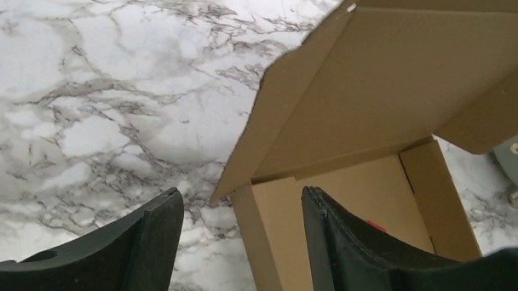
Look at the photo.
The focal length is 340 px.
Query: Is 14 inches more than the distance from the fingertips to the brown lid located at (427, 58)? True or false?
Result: true
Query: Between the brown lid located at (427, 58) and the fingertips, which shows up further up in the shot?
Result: the brown lid located at (427, 58)
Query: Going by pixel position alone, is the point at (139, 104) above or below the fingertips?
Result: above
